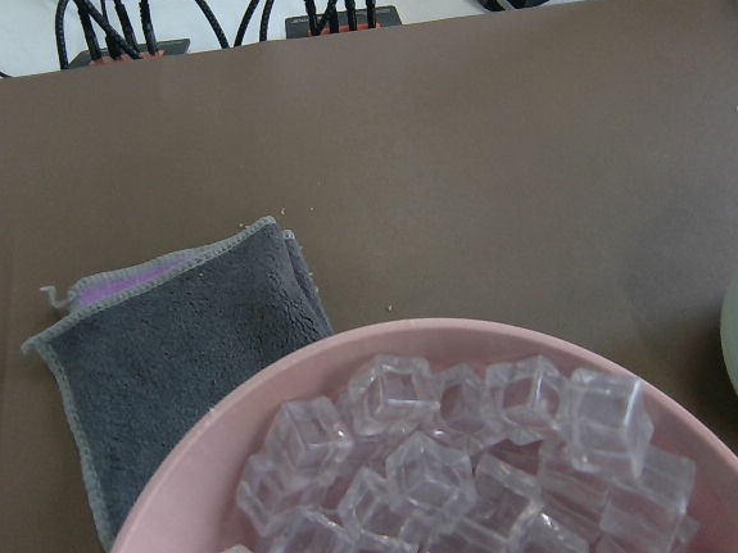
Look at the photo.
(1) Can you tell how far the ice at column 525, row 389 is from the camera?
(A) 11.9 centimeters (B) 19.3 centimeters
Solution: (B)
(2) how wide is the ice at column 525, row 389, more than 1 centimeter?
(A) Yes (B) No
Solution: (A)
